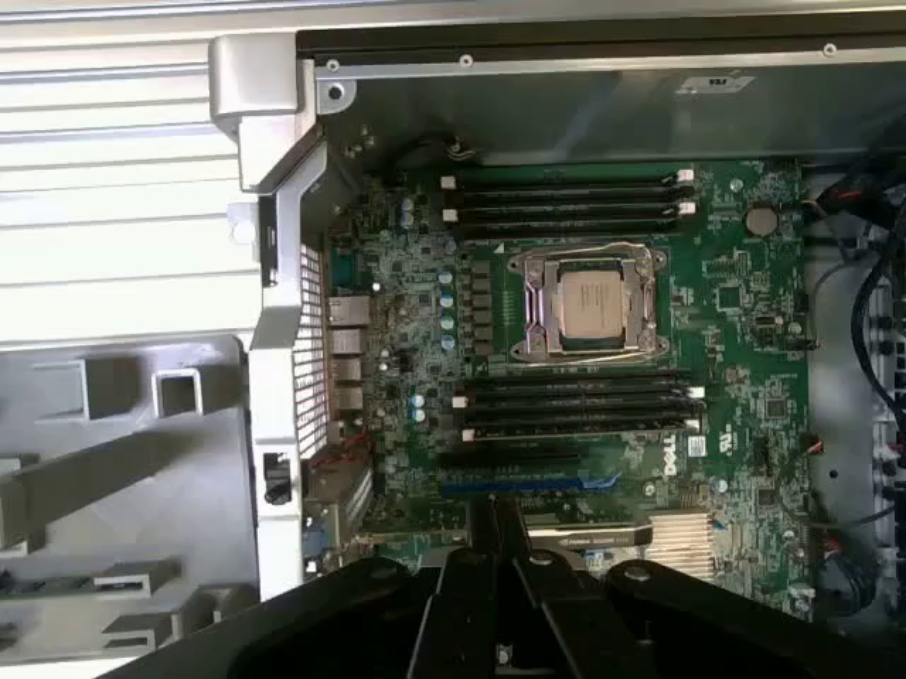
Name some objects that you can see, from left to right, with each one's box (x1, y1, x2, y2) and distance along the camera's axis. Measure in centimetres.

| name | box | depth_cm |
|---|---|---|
| black cable | [265, 480, 292, 505] | 21.1 |
| green motherboard | [330, 160, 811, 615] | 35.9 |
| black cable | [379, 130, 476, 171] | 32.7 |
| silver CPU processor | [508, 242, 670, 365] | 35.2 |
| black cable | [824, 552, 876, 617] | 35.3 |
| black cable | [851, 201, 906, 431] | 32.7 |

